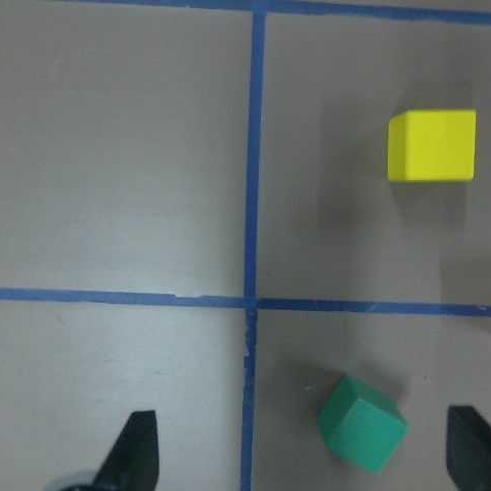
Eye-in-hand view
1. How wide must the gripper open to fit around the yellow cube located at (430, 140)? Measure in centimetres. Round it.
About 6 centimetres, judging by the image.
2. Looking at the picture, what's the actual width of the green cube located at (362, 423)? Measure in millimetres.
62 millimetres or so.
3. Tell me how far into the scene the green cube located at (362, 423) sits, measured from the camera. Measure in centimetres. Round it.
It's roughly 36 centimetres from the lens.
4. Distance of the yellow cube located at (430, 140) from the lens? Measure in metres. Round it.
About 0.33 metres.
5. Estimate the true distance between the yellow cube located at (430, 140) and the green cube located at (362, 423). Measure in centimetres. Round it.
About 22 centimetres, straight-line.
